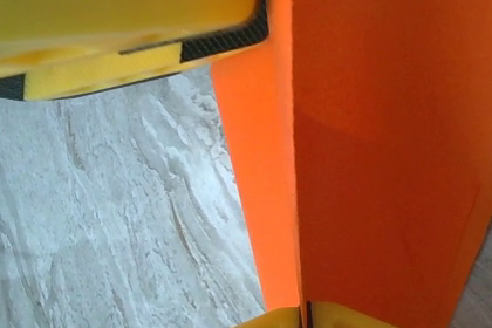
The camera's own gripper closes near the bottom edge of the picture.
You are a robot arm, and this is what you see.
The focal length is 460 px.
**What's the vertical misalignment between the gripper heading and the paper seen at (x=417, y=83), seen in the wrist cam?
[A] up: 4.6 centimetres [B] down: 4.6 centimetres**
A

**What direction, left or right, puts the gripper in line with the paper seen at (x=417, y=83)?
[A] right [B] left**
A

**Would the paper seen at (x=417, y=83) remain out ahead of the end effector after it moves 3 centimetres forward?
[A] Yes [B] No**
B

